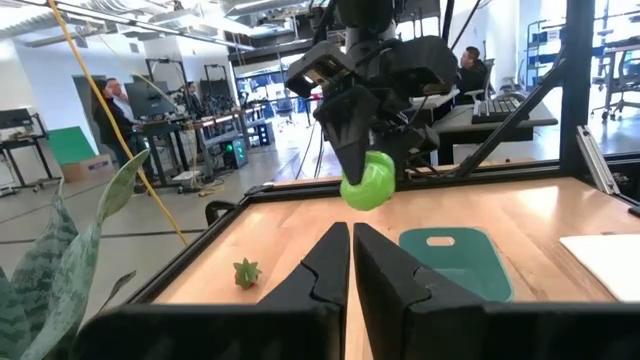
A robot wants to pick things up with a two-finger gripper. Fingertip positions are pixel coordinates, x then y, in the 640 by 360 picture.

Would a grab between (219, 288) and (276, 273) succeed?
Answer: Yes

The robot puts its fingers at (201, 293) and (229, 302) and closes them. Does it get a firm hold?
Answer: No

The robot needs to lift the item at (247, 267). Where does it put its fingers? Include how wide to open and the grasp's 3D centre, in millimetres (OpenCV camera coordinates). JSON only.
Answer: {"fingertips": [[223, 285], [273, 274]], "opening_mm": 71, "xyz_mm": [-104, 136, 454]}

